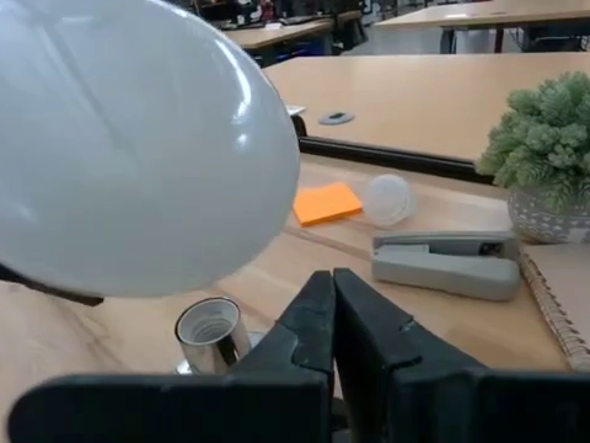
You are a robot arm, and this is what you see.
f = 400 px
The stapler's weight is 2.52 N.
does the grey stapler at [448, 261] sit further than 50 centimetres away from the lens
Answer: No
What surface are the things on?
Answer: a light wooden tabletop
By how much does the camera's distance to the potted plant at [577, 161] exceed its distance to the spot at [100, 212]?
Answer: 19.6 centimetres
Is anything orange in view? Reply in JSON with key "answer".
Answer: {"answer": "yes"}
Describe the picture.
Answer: A black gripper reaches over a wooden table holding a grey stapler, an orange pad, a shiny metal cylinder, a notebook and a potted plant, with a large smooth white object at the upper left.
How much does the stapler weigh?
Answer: The stapler weighs 2.52 N.
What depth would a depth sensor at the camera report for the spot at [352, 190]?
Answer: 52.7 centimetres
